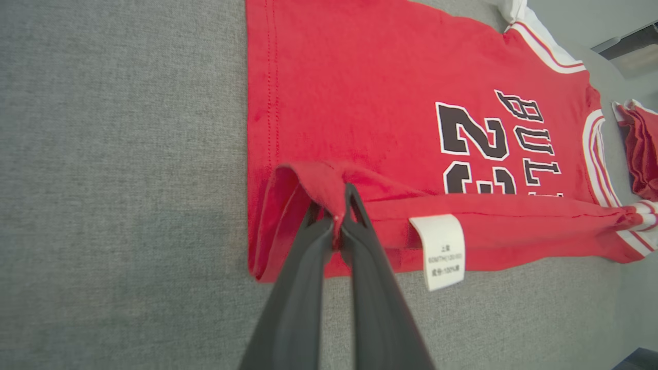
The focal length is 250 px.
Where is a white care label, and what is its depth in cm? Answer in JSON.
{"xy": [437, 227], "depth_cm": 10.9}
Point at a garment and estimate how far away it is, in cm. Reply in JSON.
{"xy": [421, 107], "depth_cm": 18.9}
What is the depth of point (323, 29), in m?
0.168
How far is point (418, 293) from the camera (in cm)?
16.4
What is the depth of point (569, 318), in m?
0.228
